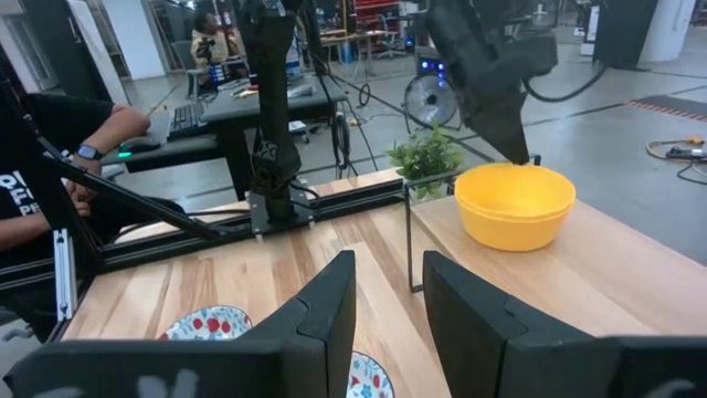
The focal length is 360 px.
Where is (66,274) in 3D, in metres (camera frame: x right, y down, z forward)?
(-0.480, 0.123, 0.590)

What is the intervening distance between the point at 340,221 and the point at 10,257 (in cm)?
102.9

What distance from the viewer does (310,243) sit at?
0.687 metres

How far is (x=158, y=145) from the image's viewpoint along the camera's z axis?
3.716 ft

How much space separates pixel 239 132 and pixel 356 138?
2.429m

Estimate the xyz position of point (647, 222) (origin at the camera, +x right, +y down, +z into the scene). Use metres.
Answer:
(1.752, 0.130, 2.120)

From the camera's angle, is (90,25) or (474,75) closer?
(474,75)

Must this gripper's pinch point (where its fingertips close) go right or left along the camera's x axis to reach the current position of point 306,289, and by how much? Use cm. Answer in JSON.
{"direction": "left", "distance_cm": 2.1}

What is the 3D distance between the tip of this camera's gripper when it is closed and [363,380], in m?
0.325

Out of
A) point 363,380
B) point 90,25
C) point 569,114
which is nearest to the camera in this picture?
point 363,380

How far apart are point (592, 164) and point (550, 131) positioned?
0.820 meters

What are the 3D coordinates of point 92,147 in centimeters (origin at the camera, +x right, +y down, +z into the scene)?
(-84.2, -17.1, 113.7)

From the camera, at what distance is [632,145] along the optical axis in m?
3.090

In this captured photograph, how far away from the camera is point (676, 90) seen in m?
4.227

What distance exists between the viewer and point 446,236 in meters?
0.409

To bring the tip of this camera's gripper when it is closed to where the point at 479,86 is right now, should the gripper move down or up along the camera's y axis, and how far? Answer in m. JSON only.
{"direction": "up", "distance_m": 0.137}

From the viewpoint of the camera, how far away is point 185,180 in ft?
10.156

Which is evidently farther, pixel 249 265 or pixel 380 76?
pixel 380 76

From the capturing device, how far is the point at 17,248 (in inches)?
41.07

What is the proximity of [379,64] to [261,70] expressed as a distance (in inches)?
205.58

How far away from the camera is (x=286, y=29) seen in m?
0.544

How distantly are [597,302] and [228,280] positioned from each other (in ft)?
1.735

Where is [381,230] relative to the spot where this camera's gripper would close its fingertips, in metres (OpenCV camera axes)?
(0.042, 0.039, 0.593)

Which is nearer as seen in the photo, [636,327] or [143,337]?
[636,327]

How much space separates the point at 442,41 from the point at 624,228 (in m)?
0.286

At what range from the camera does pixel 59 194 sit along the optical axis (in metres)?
0.587

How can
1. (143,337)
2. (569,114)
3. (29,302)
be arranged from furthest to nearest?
1. (569,114)
2. (29,302)
3. (143,337)
